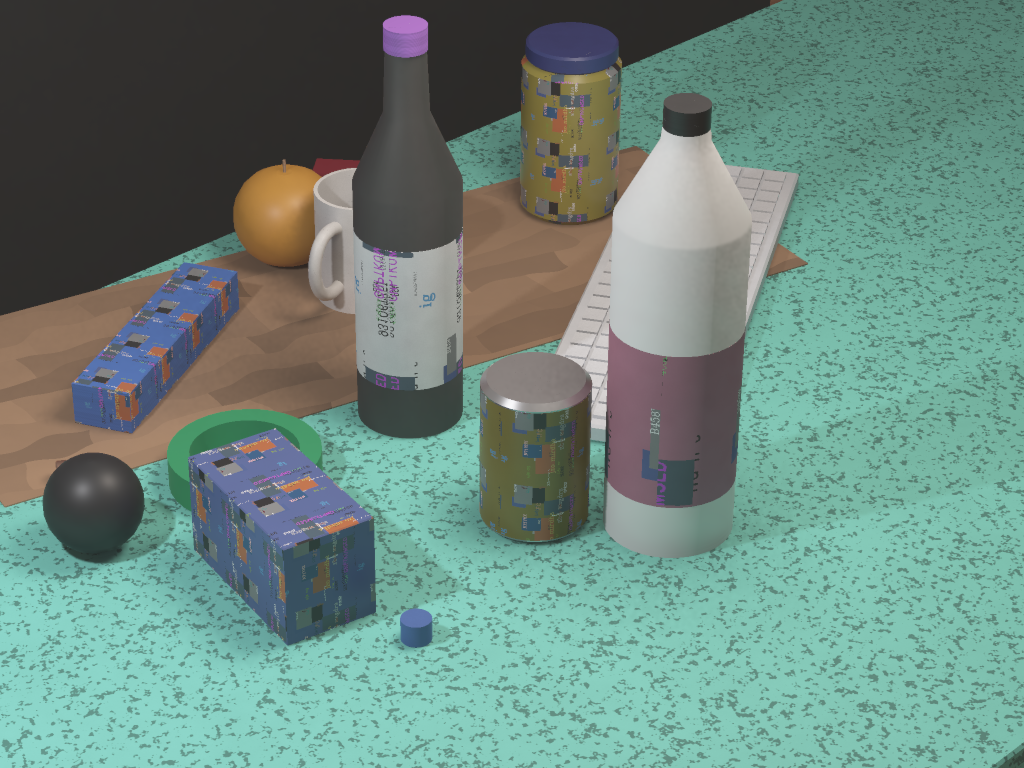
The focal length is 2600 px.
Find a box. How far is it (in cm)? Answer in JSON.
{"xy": [155, 348], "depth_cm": 188.7}
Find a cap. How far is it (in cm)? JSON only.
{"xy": [416, 628], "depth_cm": 163.4}
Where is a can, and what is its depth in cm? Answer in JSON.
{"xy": [535, 447], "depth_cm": 169.7}
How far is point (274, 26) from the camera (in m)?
2.506
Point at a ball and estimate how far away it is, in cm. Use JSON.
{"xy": [93, 502], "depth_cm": 168.6}
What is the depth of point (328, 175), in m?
2.004
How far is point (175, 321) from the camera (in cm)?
192.1
